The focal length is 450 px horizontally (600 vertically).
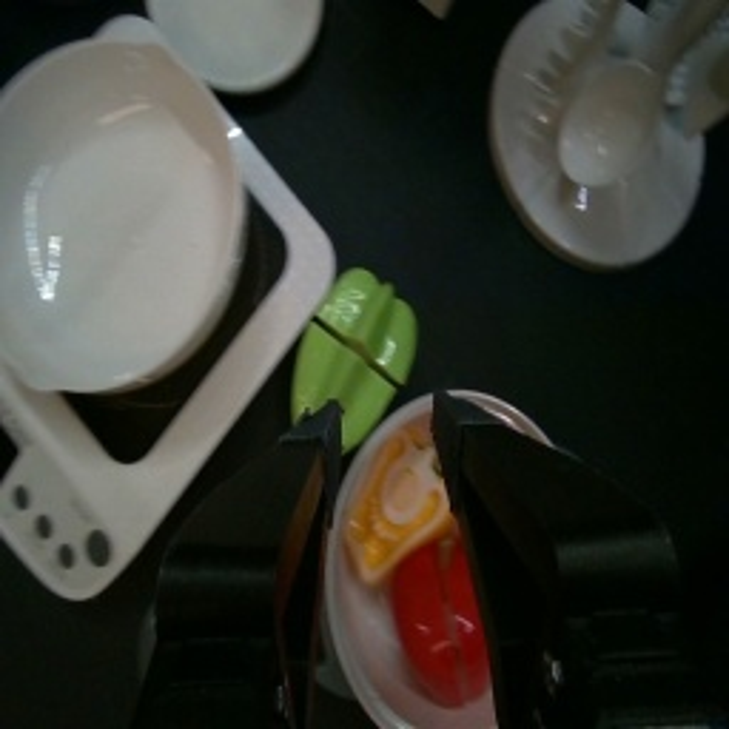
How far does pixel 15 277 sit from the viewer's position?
21.3 cm

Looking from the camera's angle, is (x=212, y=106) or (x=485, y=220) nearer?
(x=212, y=106)

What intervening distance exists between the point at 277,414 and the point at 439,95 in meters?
0.178

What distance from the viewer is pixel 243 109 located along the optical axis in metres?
0.265

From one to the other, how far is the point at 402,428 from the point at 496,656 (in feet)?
0.389

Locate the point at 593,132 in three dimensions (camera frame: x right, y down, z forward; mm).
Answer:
(120, -91, 235)

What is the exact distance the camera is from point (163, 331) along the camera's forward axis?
22.1 centimetres

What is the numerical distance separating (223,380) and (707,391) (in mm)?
278

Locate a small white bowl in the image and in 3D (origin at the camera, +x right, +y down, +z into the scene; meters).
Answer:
(357, 630), at (-0.005, 0.095, 0.211)

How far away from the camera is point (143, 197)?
0.233 metres

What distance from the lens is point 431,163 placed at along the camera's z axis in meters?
0.271

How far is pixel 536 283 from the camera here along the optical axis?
0.264 meters

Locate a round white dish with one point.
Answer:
(613, 232)

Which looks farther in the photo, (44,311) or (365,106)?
(365,106)

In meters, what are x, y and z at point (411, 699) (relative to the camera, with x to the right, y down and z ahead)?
(0.021, 0.118, 0.207)

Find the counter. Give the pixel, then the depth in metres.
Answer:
(431, 172), 0.270 metres

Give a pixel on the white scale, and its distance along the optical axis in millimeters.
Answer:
(86, 471), 216 millimeters

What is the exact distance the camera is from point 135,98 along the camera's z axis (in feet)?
0.753

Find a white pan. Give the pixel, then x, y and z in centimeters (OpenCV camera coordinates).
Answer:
(115, 217), at (-13.1, -5.6, 23.0)

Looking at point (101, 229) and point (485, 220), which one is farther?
point (485, 220)

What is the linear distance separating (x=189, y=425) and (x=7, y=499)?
0.295ft

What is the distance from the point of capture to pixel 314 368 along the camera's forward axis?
0.759ft
